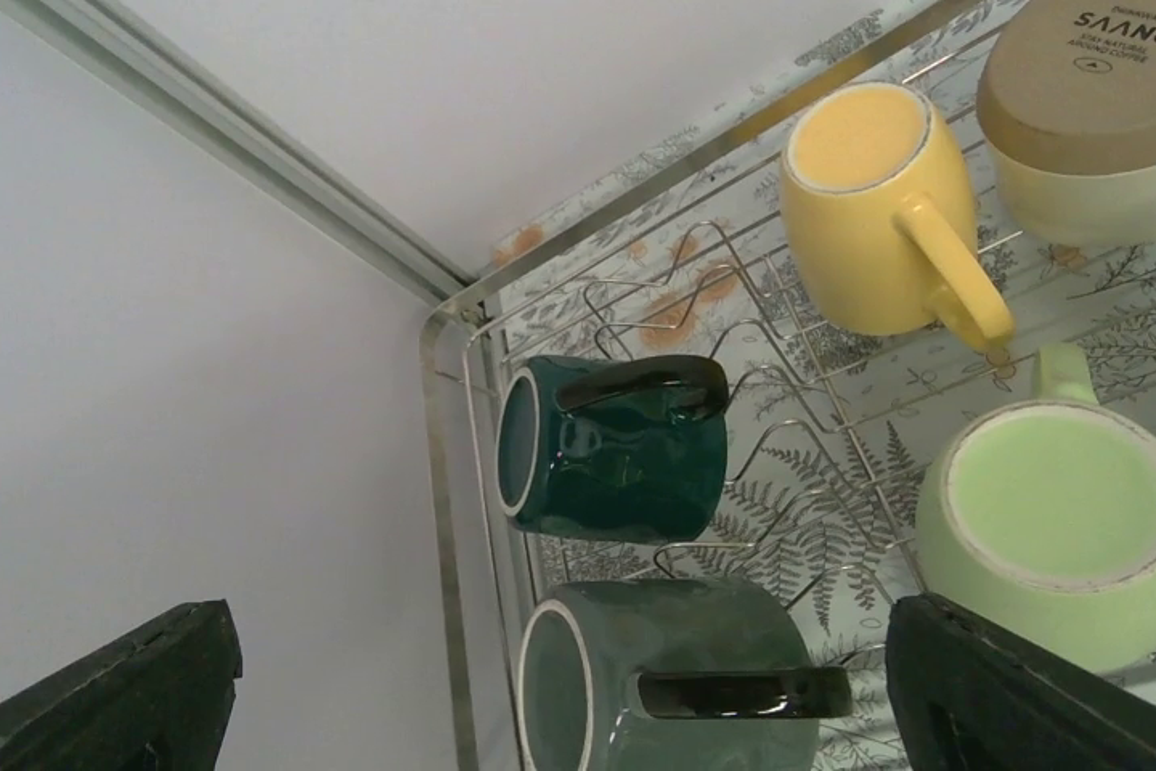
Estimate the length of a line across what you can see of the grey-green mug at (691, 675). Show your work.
True size ≈ 12.7 cm
Opposite edges: (517, 675), (845, 675)
Apparent size = 845 − 517 = 328 px
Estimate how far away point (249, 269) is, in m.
0.41
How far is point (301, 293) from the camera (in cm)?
44.5
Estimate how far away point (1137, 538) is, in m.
0.18
